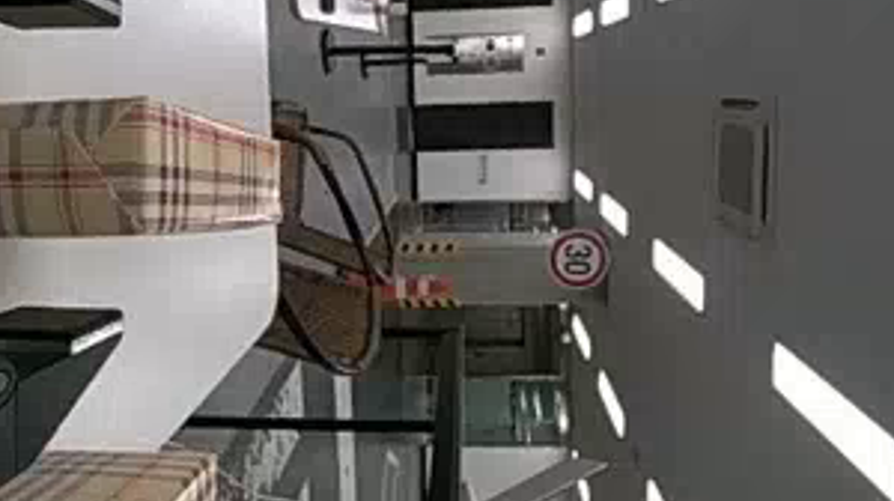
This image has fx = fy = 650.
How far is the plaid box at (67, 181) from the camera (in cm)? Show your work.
True size ≈ 3.0 cm
Opposite edges: (67, 99), (67, 237)
Apparent size = 237 − 99 = 138 px
Distance from the camera = focal length × true size ÷ apparent size = 650 × 3.0 ÷ 138 = 14.1 cm
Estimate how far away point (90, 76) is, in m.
0.336
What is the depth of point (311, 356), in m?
1.272
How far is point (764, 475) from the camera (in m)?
3.910
